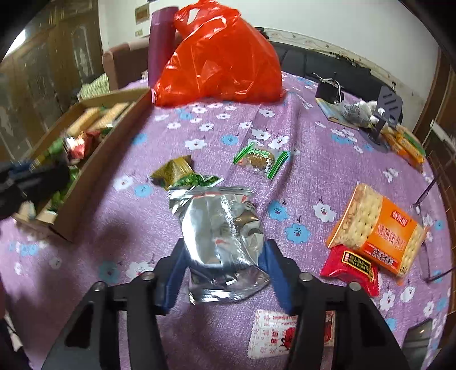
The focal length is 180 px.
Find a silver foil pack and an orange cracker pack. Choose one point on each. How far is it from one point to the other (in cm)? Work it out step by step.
Silver foil pack: pixel (222, 230), depth: about 11.7 cm
Orange cracker pack: pixel (372, 226), depth: about 11.3 cm
Gap across the image: about 13.4 cm
Depth gap = 11.7 - 11.3 = 0.4 cm
Distance = sqrt(gap across the image^2 + depth gap^2) = sqrt(13.4^2 + 0.4^2) = 13.4 cm
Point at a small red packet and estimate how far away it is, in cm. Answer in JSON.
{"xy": [344, 265], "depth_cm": 10.9}
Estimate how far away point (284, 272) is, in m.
0.080
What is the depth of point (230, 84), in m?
0.269
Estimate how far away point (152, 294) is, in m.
0.066
